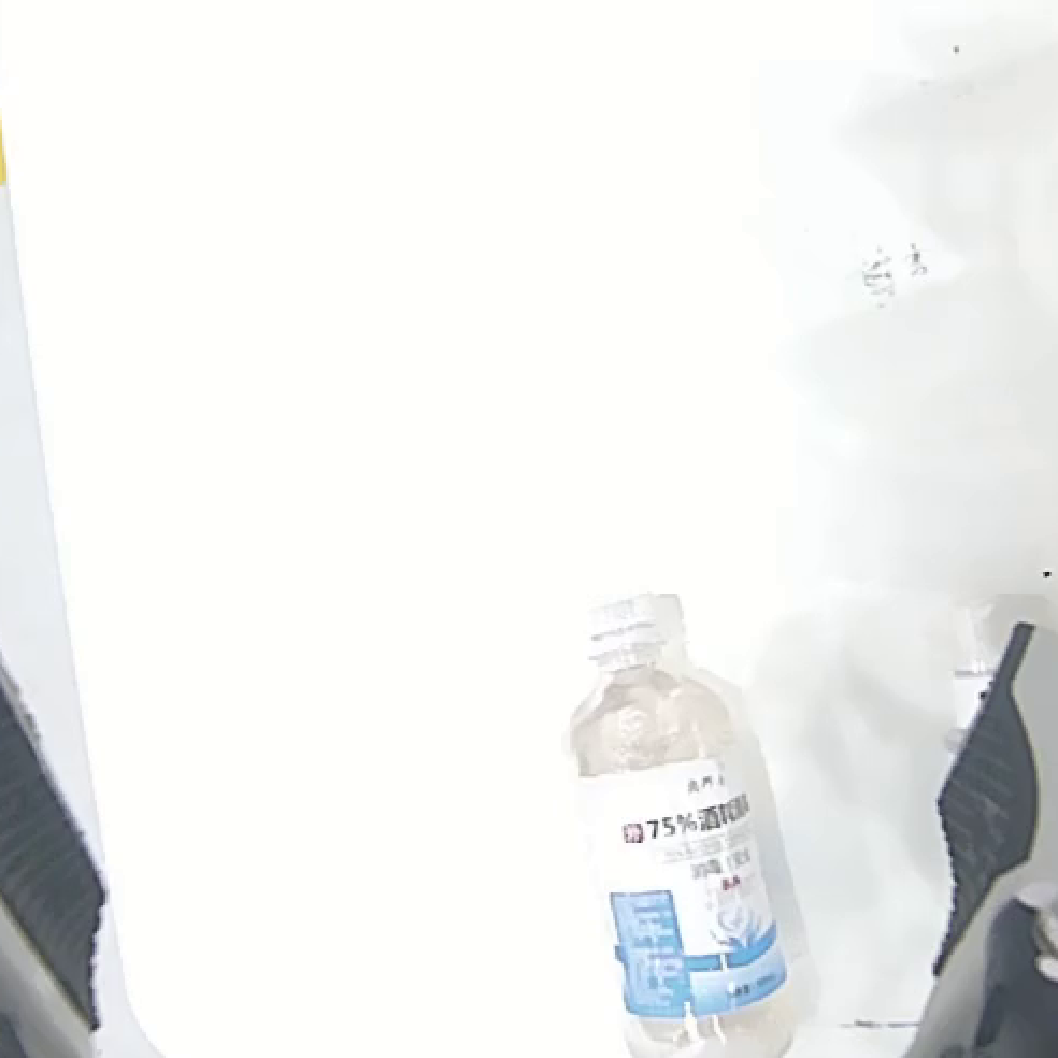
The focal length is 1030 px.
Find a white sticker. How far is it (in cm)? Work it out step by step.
Pixel: (674, 833)
Opposite edges: (660, 767), (708, 1016)
Span in the image = √((708 - 660)² + (1016 - 767)²) = 254 px
Real span ≈ 9.0 cm
Depth = focal length · real span / span in the image = 1030 · 9.0 / 254 = 36.5 cm
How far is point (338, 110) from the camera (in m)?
0.471
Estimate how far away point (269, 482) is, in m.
0.486
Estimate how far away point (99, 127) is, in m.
0.509
